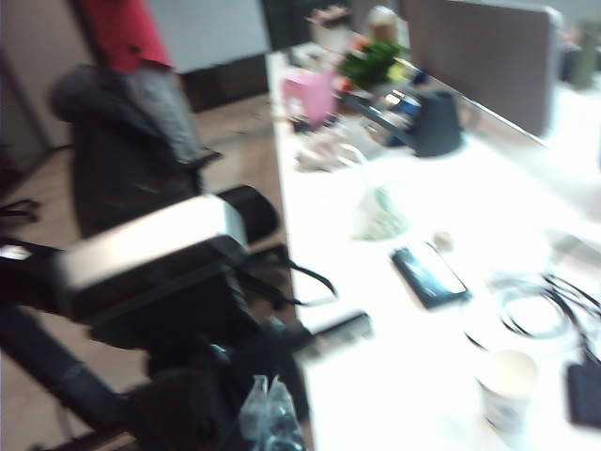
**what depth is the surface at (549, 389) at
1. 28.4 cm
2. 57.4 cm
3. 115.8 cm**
2

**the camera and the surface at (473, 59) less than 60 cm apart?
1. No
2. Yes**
1

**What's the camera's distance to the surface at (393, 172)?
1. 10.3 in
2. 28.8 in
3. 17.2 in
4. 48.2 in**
4

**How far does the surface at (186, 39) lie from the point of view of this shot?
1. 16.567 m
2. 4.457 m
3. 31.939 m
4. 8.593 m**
2

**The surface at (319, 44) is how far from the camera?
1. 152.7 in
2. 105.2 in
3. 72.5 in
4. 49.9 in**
2

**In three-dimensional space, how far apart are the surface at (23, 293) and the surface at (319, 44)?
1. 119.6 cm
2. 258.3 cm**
2

